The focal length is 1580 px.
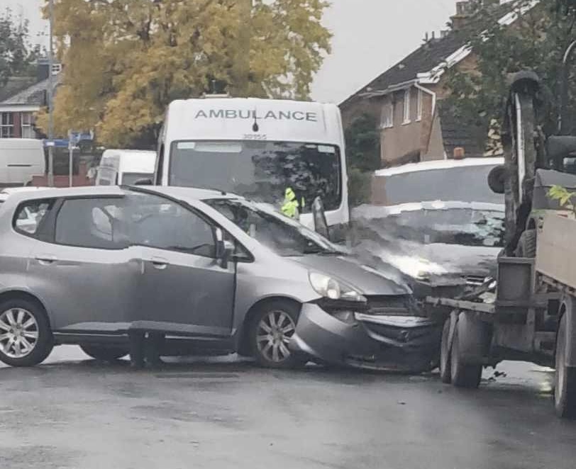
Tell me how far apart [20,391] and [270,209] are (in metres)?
3.95

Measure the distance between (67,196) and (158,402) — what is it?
3.60 metres

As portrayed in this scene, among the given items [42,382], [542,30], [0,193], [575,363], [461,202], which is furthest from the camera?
[0,193]

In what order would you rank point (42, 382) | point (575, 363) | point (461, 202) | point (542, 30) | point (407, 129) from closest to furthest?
1. point (575, 363)
2. point (42, 382)
3. point (461, 202)
4. point (542, 30)
5. point (407, 129)

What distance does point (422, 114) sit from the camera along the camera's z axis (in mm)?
51438

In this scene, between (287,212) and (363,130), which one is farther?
(363,130)

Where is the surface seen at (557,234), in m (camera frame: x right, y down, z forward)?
(1.80, 0.00, 10.53)

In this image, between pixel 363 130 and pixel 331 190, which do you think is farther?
pixel 363 130

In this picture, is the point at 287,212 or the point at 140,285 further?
the point at 287,212

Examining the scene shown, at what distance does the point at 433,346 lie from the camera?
14266mm

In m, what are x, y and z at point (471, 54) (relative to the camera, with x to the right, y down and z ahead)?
(2.70, -2.65, 23.25)

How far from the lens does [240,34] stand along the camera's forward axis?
1991 inches

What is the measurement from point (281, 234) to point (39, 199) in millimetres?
2290

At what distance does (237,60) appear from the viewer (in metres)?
50.5

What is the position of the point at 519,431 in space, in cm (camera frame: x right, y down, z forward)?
(154, 131, 1047)

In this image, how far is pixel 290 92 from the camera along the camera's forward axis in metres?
53.8

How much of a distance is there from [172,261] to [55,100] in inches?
1625

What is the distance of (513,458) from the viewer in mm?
9273

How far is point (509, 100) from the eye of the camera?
13836mm

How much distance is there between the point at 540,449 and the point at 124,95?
41.9 metres

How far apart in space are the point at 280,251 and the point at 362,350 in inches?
50.0

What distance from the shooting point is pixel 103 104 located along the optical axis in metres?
52.6

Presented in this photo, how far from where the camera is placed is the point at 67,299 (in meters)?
14.3
